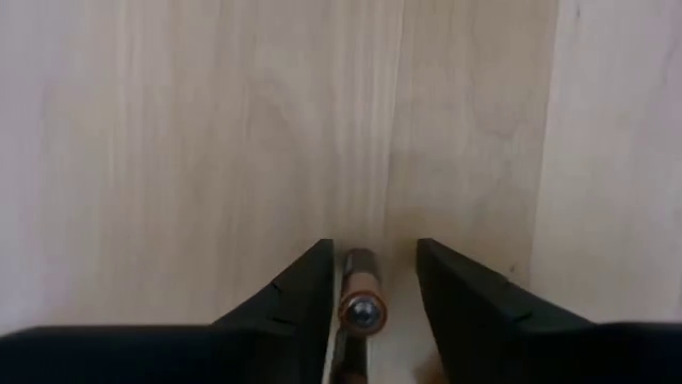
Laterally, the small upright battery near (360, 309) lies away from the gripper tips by 0.6 cm to the left.
